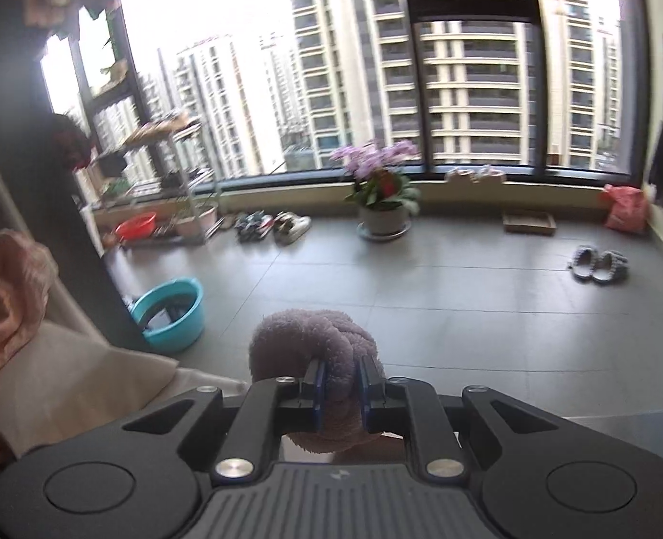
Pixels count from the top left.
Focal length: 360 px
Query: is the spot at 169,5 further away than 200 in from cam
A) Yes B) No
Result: B
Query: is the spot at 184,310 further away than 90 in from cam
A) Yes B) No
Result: B
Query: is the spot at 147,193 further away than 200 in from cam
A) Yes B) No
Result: B
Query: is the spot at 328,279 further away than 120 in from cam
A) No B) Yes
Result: A
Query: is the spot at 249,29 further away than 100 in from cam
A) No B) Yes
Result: A
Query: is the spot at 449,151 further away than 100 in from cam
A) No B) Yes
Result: A
